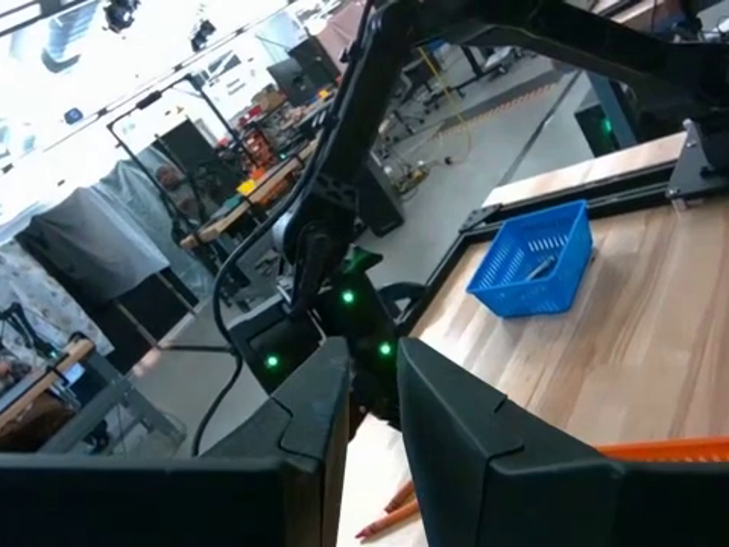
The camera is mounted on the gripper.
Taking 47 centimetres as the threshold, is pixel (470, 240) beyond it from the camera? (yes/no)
yes
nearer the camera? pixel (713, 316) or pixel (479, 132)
pixel (713, 316)
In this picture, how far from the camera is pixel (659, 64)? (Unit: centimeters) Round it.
48 centimetres
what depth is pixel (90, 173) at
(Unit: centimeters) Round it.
433 centimetres
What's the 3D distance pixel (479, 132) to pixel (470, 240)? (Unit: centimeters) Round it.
398 centimetres
